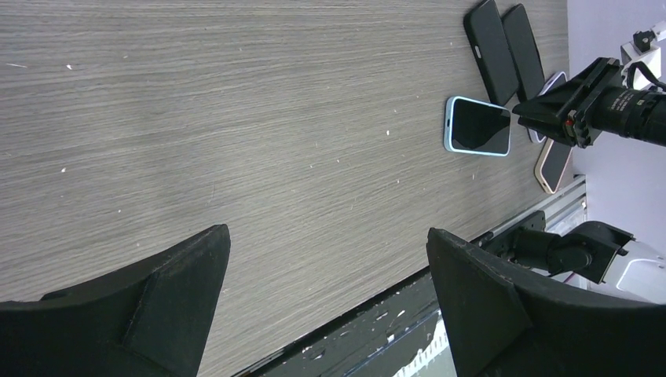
<question>Judging from the image, how far is pixel x=430, y=192 from pixel x=492, y=170?
[A] 3.4 cm
[B] 7.1 cm
[C] 14.9 cm</question>
<answer>C</answer>
<question>Judging from the image, how far is pixel x=303, y=252 from pixel x=297, y=143?
[A] 2.7 cm
[B] 23.0 cm
[C] 11.3 cm
[D] 5.6 cm</question>
<answer>C</answer>
<question>Judging from the image, how far is pixel x=490, y=360 from pixel x=439, y=193?
[A] 18.7 cm
[B] 84.9 cm
[C] 39.9 cm</question>
<answer>C</answer>
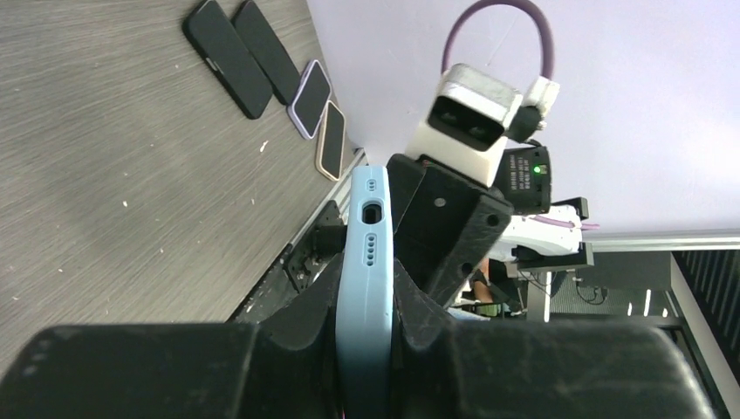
<question>Judging from the image, how far is pixel x=220, y=381 from pixel x=58, y=265?
[A] 78.6 cm
[B] 37.6 cm</question>
<answer>B</answer>
<question>Judging from the image, how far is pixel x=367, y=266 from pixel x=343, y=373?</question>
<answer>2.6 cm</answer>
<question>Judging from the image, how far is pixel x=309, y=65 from pixel x=232, y=88?
[A] 11.4 cm
[B] 22.6 cm</question>
<answer>B</answer>
